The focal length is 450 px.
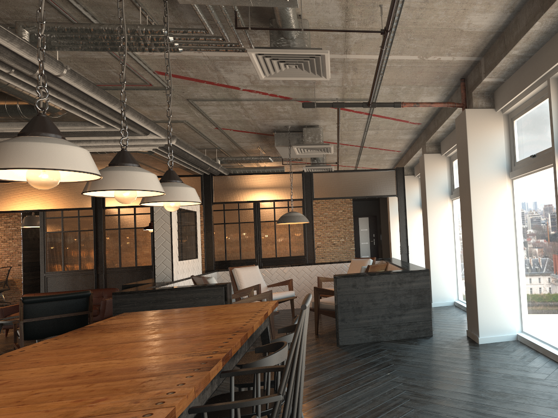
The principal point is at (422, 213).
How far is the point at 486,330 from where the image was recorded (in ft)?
16.7

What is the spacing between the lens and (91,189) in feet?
7.10

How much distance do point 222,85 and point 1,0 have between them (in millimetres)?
2079

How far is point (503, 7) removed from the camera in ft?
12.4

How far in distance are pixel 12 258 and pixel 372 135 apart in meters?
11.7

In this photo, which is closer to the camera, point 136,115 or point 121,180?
point 121,180

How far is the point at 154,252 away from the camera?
6.13 meters

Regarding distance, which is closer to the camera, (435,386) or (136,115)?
(435,386)

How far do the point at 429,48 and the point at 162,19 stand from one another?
2.32m

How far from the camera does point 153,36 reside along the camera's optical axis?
3477mm

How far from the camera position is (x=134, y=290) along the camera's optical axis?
16.4 ft

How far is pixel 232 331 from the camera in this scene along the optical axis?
2490mm

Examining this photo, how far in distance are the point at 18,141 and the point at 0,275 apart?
15121 millimetres

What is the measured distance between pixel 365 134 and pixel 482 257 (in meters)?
3.87

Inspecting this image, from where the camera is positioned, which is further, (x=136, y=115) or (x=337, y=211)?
(x=337, y=211)

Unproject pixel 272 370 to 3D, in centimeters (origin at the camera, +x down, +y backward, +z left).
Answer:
(69, -199, 66)

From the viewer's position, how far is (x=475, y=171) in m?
5.18

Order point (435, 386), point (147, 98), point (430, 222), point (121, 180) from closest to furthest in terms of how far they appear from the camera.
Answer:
point (121, 180)
point (435, 386)
point (147, 98)
point (430, 222)

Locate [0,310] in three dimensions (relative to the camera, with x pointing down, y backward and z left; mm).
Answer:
(1571, -7336, 6823)

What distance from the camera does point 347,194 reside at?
9655 millimetres

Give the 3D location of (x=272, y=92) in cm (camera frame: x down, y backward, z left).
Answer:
(-148, -552, 184)

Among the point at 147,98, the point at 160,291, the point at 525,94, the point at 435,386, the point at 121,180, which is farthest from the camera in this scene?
the point at 147,98

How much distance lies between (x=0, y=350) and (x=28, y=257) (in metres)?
8.50
